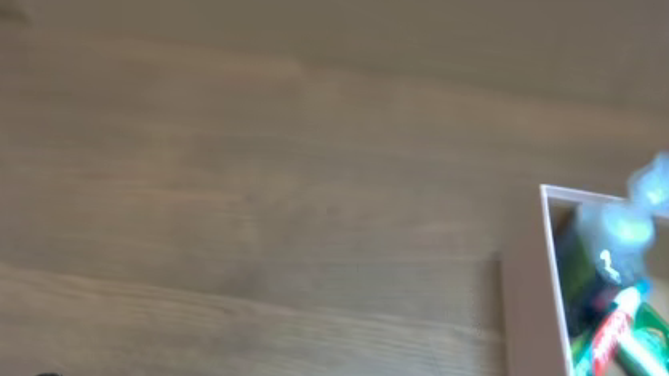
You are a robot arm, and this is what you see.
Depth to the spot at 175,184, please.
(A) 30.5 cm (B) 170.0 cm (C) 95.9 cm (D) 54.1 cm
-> (D) 54.1 cm
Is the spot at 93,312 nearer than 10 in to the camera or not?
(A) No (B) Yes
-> (A) No
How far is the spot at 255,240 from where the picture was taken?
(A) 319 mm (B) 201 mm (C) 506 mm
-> (C) 506 mm
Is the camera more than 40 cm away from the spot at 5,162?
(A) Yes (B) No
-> (A) Yes
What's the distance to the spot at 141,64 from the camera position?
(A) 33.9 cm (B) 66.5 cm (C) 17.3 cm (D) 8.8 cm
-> (B) 66.5 cm
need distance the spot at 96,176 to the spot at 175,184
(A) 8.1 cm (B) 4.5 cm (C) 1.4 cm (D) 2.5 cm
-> (A) 8.1 cm
